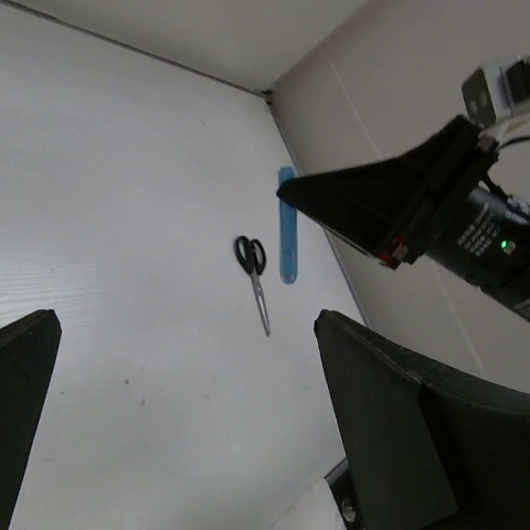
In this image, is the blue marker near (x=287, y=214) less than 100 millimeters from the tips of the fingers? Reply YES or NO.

NO

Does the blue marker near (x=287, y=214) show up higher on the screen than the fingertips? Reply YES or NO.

YES

